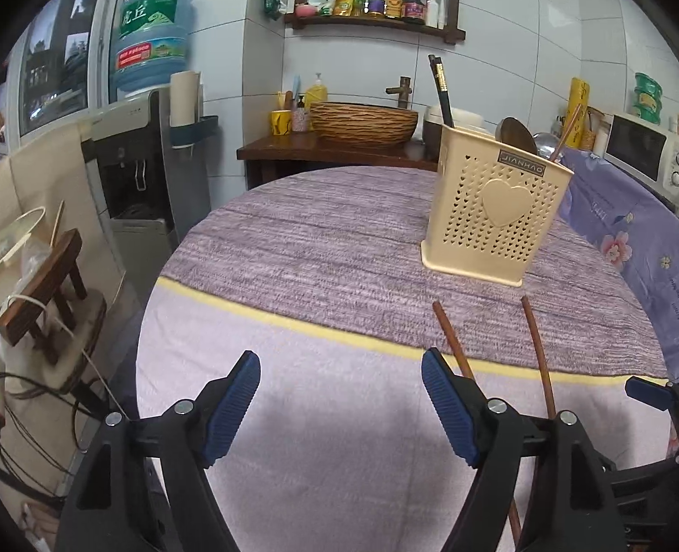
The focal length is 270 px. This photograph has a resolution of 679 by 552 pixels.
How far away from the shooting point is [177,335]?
0.646ft

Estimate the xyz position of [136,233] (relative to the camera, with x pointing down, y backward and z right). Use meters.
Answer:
(-0.151, -0.732, -0.701)

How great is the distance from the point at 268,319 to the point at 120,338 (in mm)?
1057

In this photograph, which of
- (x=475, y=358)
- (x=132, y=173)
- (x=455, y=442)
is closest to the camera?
(x=455, y=442)

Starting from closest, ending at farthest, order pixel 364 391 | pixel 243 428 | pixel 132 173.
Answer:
pixel 243 428 → pixel 364 391 → pixel 132 173

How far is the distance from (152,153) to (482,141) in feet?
2.616

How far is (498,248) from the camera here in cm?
25.5

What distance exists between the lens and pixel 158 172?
62.5cm

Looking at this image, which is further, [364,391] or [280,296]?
[280,296]

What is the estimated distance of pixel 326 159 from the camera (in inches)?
29.98

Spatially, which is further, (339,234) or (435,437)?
(339,234)

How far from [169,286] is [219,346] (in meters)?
0.107

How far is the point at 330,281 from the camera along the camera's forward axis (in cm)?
26.5

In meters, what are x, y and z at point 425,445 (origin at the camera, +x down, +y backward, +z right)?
(0.108, -0.142, 0.055)

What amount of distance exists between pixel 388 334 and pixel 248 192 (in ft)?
1.153

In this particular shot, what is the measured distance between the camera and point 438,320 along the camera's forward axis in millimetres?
230

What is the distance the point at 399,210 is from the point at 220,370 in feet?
1.124

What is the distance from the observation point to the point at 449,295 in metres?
0.258

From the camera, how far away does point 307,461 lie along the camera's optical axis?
13.3cm

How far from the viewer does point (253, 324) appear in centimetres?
21.6

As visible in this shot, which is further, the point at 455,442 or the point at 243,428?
the point at 243,428

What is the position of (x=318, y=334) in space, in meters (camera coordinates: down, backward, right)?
(0.047, -0.212, -0.017)

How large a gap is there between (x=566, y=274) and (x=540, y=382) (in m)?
0.240
